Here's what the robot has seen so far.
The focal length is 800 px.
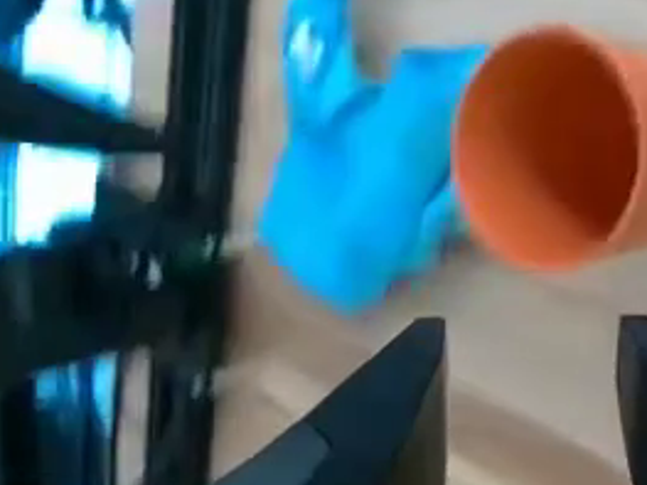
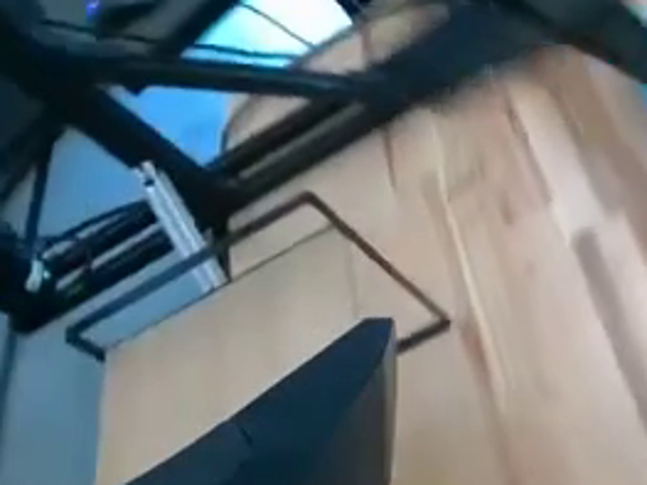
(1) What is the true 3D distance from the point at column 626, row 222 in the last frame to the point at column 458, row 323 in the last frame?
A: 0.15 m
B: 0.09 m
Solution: A
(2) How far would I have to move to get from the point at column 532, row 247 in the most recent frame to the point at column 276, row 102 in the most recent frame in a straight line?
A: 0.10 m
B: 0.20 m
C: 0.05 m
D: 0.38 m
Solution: D
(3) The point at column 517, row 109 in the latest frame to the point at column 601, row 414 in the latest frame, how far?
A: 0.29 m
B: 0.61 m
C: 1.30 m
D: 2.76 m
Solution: A
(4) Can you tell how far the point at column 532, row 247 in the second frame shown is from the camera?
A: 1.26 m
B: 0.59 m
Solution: B
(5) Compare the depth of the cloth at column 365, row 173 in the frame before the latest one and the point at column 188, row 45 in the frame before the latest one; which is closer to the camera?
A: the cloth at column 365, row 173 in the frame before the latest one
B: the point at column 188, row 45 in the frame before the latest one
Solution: A
